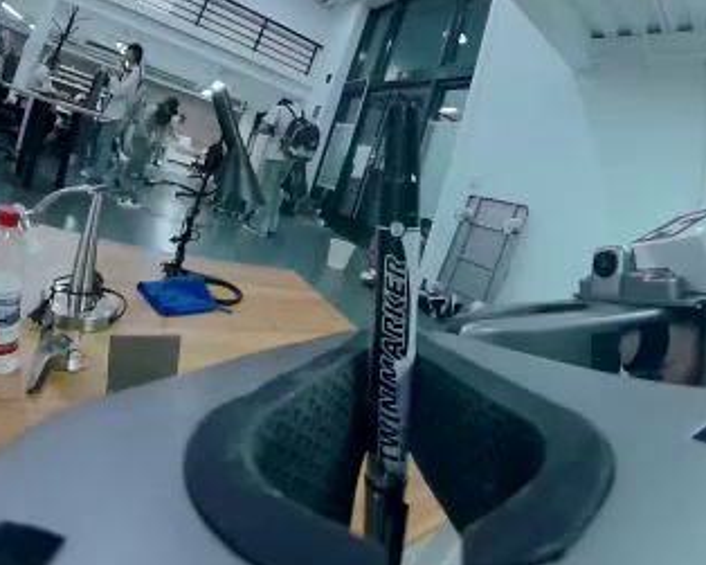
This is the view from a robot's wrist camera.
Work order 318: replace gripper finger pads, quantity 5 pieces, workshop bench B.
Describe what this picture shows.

A gripper holds a black and white pen-shaped object upright near a wooden table with a blue cloth and a bottle on it, while several people stand in the background of a large indoor space.

the depth at the marker at (387, 350)? Use a full sentence.

The distance from the camera to the marker at (387, 350) is 0.10 meters.

what depth is point (268, 88) at
Use a full sentence.

From the viewpoint of this photo, point (268, 88) is 5.54 meters away.

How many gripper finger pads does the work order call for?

5 pieces

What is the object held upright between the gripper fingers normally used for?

Writing or drawing

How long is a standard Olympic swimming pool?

50 metres

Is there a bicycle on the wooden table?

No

